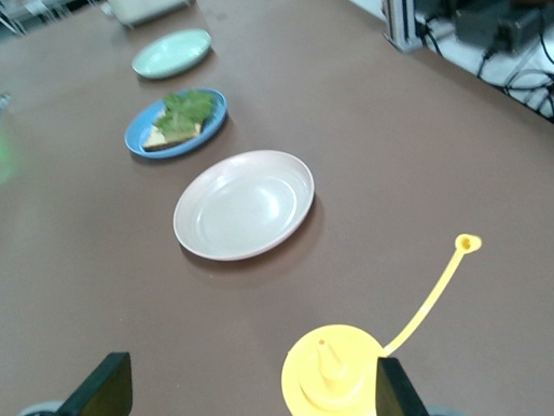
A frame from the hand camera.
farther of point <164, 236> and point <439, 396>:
point <164, 236>
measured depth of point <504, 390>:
34 cm
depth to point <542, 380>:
33 cm
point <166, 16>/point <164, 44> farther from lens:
point <166, 16>
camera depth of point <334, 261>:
48 cm
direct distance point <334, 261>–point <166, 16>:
112 cm
